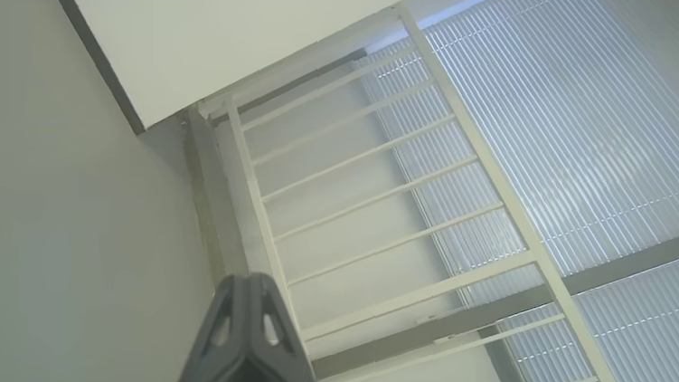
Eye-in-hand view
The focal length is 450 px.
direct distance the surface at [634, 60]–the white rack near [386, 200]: 0.85m
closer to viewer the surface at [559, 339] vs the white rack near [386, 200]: The surface at [559, 339]
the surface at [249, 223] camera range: 1.47m
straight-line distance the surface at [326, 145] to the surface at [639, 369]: 1.02m
